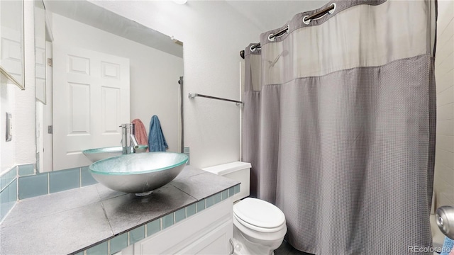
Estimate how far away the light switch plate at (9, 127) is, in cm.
61.2
